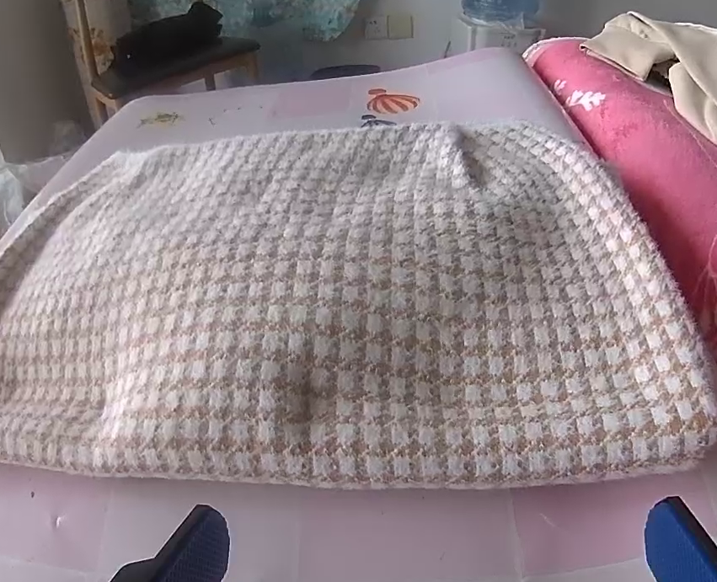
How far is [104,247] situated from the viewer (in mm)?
323

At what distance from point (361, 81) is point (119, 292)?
1.611 feet

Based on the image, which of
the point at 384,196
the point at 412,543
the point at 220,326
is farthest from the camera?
the point at 384,196

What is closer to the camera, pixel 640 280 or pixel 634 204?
pixel 640 280

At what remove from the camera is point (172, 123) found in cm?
62.1

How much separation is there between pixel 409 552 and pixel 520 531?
0.050m

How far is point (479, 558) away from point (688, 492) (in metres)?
0.107

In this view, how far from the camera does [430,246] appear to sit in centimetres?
28.6

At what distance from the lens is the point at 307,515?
0.222 meters

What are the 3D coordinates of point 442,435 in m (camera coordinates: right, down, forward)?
(0.036, 0.063, 0.219)

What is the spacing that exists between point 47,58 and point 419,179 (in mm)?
1746

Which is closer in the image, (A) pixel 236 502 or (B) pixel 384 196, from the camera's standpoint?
(A) pixel 236 502

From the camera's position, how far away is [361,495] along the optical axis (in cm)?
22.6

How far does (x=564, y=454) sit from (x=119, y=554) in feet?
0.708

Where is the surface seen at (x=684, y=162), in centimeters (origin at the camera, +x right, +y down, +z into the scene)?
(27.6, -12.4, 38.3)

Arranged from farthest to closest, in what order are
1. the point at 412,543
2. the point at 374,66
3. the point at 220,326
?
the point at 374,66 > the point at 220,326 > the point at 412,543

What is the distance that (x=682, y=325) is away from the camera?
0.221 metres

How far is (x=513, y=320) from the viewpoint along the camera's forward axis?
25.6 centimetres

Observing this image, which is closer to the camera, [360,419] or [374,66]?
[360,419]

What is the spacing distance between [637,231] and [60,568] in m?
0.366

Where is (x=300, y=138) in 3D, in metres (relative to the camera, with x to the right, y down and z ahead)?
(-0.046, -0.117, 0.389)

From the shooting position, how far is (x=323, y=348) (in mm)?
250

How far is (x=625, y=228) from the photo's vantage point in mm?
277
